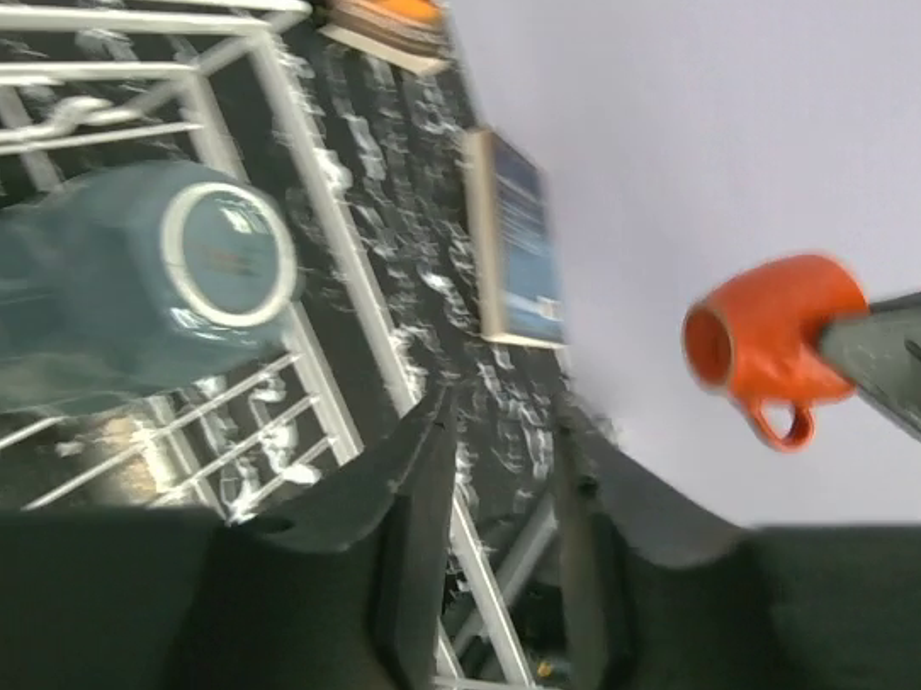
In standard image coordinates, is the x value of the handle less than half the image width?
no

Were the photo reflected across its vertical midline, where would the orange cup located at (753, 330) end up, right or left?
left

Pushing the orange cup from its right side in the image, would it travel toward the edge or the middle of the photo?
the middle

